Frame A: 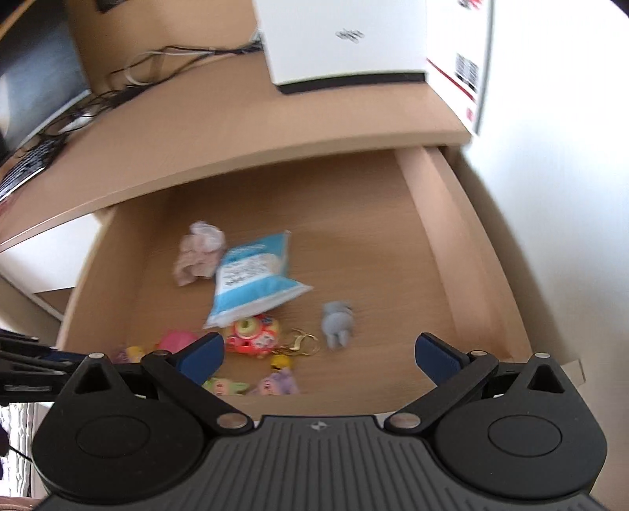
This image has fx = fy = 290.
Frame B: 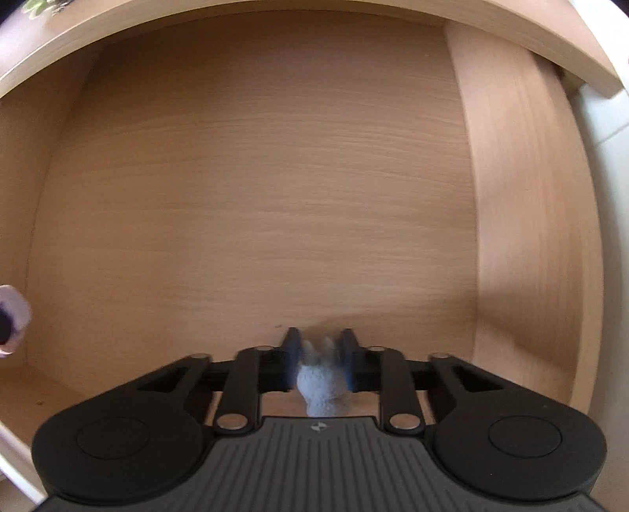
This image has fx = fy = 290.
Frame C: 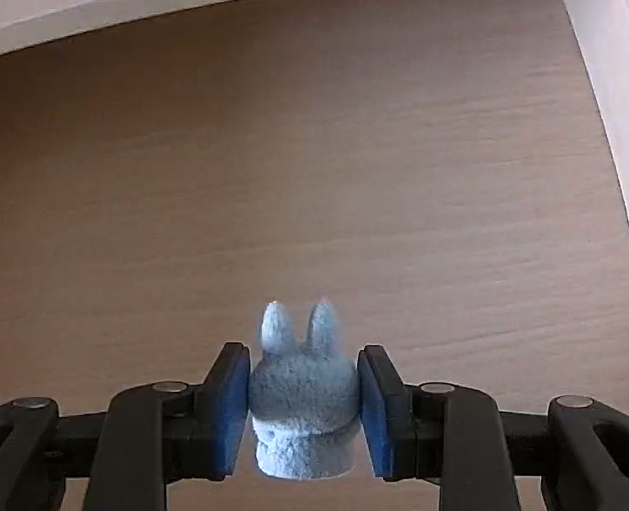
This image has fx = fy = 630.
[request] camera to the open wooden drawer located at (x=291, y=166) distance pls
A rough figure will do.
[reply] 0.33 metres
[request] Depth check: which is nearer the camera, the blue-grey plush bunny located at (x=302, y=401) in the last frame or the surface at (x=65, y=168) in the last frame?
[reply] the blue-grey plush bunny located at (x=302, y=401) in the last frame
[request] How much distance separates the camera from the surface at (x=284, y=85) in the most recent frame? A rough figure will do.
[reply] 0.34 metres
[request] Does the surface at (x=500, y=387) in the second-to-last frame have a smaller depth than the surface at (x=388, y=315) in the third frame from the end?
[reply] yes
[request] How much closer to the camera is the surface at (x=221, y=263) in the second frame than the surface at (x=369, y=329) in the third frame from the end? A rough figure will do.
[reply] 0.21 metres
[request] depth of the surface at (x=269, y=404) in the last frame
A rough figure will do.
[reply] 0.12 metres
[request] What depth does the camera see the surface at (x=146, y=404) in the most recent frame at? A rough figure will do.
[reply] 0.09 metres
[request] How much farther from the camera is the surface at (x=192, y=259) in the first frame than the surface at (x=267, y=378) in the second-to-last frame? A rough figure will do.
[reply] 0.31 metres
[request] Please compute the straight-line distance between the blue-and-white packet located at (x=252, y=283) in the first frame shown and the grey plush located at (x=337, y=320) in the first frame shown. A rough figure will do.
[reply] 0.11 metres
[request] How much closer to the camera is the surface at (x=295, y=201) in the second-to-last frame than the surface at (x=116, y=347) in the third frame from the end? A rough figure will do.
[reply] 0.20 metres
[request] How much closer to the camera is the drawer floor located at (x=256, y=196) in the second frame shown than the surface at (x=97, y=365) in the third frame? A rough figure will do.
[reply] 0.18 metres
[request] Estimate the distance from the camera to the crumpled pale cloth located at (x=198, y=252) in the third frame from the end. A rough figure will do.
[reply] 0.40 metres
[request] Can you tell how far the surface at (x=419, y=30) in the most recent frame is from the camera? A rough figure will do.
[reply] 0.33 metres
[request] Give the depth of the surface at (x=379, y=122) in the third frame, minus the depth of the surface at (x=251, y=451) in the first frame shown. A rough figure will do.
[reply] 0.27 metres
